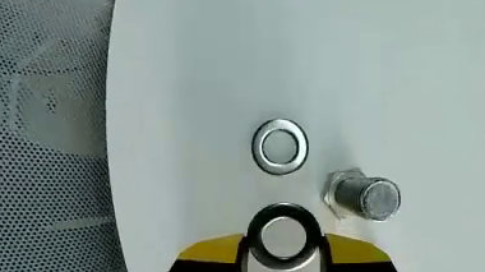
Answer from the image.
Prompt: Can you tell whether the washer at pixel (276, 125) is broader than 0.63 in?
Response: Yes

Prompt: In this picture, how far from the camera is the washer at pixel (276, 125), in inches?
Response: Approximately 7.0 in

